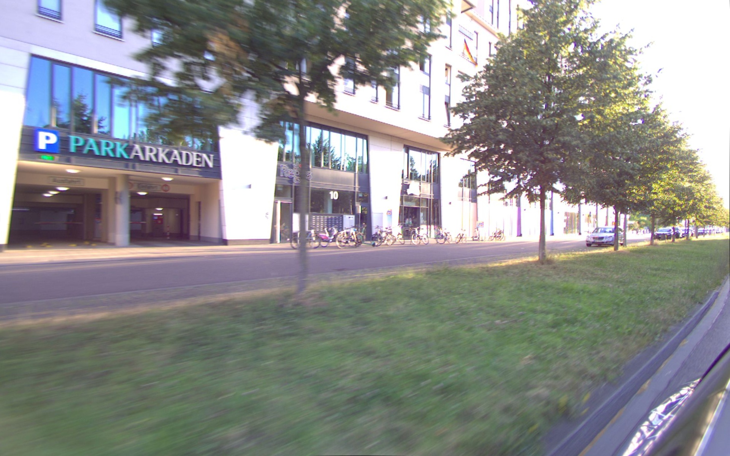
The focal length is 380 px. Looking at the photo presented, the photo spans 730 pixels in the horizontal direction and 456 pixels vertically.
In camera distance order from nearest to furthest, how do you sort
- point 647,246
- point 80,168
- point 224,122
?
point 224,122, point 80,168, point 647,246

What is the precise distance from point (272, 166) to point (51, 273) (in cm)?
1217

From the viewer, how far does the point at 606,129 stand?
11.3m

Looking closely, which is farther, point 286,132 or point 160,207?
point 160,207

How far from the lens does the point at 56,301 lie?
20.9 feet

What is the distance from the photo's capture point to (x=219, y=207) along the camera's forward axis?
20.0 meters

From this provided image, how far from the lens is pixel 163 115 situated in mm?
4762

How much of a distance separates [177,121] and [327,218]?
58.6 feet

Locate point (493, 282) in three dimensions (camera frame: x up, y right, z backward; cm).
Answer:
(-124, 292, -828)

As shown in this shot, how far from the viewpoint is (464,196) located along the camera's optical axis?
33717 mm

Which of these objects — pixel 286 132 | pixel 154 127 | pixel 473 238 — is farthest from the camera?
pixel 473 238

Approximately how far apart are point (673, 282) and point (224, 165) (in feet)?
57.5

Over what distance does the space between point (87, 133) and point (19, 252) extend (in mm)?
4867

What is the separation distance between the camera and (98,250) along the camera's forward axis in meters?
14.2

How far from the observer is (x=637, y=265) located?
43.1 ft

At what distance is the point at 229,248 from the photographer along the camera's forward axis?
637 inches

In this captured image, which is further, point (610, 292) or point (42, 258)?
point (42, 258)

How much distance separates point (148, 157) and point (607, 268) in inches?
706

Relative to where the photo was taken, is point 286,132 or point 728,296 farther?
point 728,296

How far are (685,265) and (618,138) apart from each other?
7056mm

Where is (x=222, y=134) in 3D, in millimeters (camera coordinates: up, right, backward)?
(1432, -2311, -6318)

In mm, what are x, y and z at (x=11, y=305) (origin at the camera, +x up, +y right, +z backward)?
(-1240, -5508, -5965)

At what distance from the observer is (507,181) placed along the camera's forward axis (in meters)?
12.4
